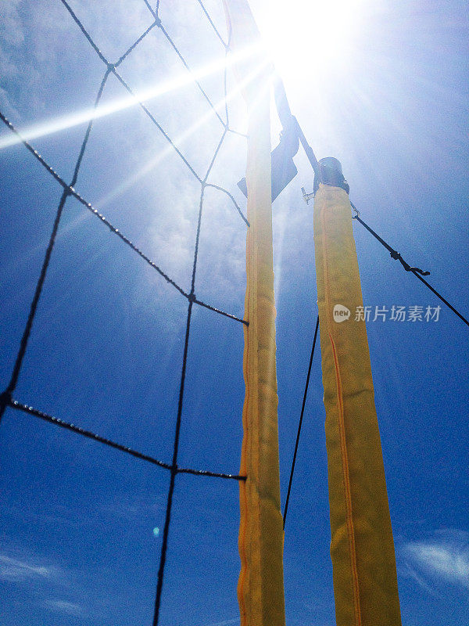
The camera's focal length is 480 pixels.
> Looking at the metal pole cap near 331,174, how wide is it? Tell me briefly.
roughly 6.0cm
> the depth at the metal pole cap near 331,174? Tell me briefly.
Estimated at 79.0cm.
